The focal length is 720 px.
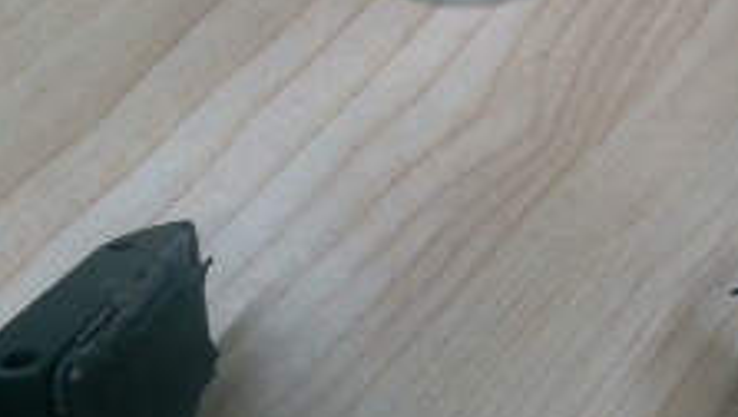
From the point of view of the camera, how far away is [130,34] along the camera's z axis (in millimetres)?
135

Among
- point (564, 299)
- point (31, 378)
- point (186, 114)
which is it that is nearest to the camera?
point (31, 378)

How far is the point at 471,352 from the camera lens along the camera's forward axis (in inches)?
3.95

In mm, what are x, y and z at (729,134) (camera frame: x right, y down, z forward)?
(60, -12, 116)

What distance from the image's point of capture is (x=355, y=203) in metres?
0.114

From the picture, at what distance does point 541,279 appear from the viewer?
0.105 m

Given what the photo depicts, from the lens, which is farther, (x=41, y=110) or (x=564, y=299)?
(x=41, y=110)

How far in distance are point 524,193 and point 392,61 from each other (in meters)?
0.034

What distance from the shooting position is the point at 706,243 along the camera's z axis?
106 millimetres

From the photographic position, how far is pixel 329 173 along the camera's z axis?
117 mm

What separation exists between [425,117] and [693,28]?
5.2 cm

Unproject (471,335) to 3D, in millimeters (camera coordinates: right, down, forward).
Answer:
(15, 18, 102)

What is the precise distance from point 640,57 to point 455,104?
0.112ft

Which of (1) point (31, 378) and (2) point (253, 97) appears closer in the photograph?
(1) point (31, 378)

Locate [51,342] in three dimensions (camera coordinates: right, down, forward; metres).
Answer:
(-0.028, 0.012, 0.065)

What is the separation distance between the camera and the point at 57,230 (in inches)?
4.55

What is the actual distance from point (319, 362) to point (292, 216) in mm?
24

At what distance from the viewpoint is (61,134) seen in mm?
125

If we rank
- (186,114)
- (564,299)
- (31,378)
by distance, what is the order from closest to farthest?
(31,378) < (564,299) < (186,114)

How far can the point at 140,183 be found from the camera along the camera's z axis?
119 mm

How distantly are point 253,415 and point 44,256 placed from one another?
1.66 inches
